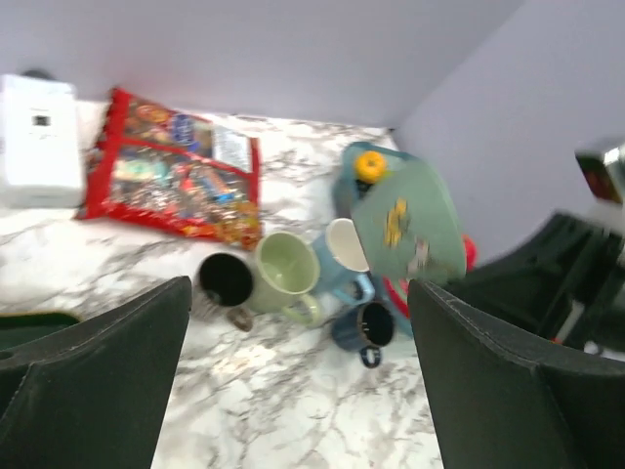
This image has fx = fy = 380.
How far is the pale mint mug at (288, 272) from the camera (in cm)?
52.1
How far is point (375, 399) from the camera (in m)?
0.563
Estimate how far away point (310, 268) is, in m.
0.508
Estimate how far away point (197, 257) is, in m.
0.519
